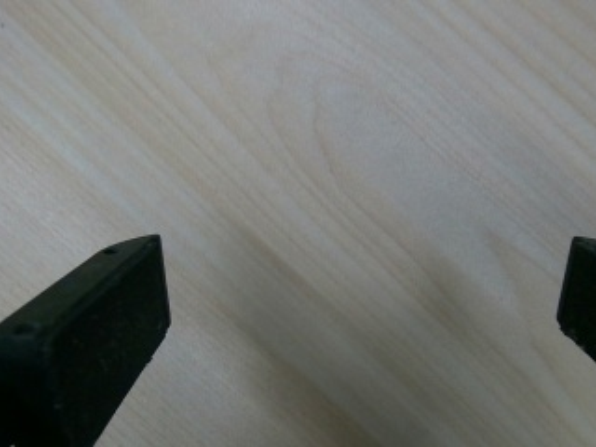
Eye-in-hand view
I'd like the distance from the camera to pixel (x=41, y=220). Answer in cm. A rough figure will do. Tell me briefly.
The distance from the camera to pixel (x=41, y=220) is 12 centimeters.
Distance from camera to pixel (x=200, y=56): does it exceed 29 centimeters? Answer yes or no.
No.
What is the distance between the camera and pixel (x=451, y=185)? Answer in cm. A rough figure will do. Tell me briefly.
From the viewpoint of this photo, pixel (x=451, y=185) is 12 centimeters away.
